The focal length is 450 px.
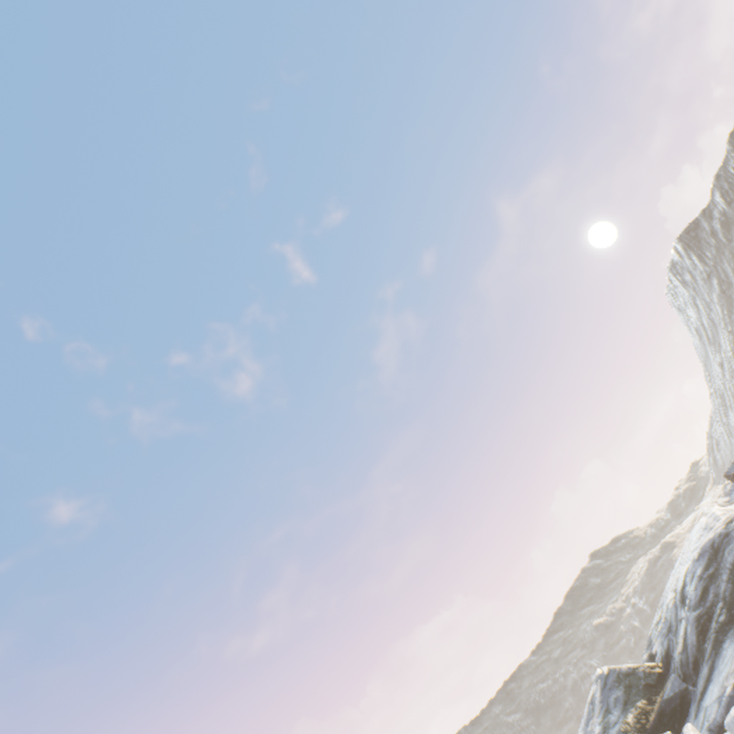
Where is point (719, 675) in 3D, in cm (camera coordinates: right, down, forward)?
(1591, 1376, 2171)

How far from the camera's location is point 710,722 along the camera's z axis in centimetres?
2021

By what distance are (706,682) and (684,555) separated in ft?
30.0

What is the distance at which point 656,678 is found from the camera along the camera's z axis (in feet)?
88.1

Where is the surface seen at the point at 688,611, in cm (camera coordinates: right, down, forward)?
(1733, 1296, 2564)

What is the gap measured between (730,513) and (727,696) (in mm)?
11840

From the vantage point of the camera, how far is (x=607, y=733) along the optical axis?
2412cm

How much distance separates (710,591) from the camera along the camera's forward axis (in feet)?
82.7

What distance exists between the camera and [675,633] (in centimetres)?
2706

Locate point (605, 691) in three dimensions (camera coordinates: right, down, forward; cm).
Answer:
(1310, 1761, 2641)

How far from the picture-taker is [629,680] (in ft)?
87.3

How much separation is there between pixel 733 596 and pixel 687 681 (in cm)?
508

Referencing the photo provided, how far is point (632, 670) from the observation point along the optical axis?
2712 cm

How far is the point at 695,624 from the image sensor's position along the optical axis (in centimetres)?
2474

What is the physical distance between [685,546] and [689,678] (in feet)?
29.5

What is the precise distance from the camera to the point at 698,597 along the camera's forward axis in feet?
83.5
